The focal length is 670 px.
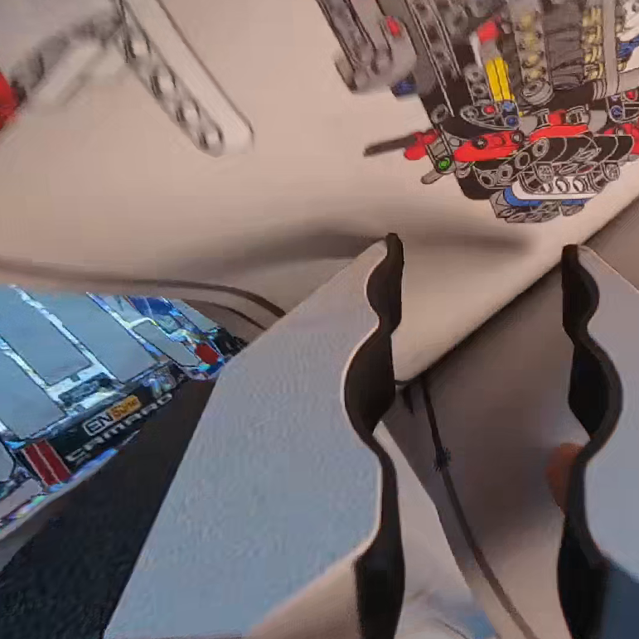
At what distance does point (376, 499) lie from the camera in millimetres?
77

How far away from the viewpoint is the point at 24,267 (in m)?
0.16

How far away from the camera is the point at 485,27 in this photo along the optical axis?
0.11 m

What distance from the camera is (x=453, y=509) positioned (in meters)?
0.18

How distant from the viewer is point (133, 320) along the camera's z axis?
1.309 ft
